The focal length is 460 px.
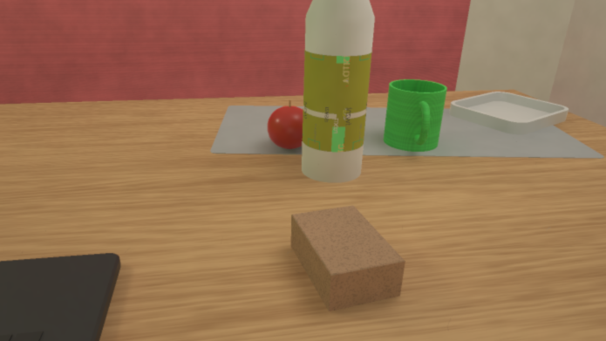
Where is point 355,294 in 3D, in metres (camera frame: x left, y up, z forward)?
(-0.040, -0.094, 0.347)

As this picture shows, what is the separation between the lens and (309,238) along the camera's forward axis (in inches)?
14.76

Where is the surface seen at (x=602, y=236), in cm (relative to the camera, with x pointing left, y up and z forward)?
(-29.6, -6.6, 45.7)

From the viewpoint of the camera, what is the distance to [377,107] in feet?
2.789

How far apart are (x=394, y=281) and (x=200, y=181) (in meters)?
0.281

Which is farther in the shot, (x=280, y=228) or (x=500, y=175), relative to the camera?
(x=500, y=175)

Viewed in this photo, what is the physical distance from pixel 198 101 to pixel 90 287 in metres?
0.561

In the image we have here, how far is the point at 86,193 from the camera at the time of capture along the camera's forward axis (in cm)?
51.2

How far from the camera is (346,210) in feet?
1.377

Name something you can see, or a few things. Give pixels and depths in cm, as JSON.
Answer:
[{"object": "box", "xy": [345, 257], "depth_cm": 35.1}, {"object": "mug", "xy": [411, 112], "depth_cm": 63.1}, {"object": "tray", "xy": [508, 111], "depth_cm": 84.0}]

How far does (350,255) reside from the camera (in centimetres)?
35.5

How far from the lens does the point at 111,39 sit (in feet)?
3.431

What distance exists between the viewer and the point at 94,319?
0.314 m

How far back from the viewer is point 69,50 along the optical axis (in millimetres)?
1037

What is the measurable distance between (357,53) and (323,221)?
20.0cm

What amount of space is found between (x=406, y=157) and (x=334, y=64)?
0.201m
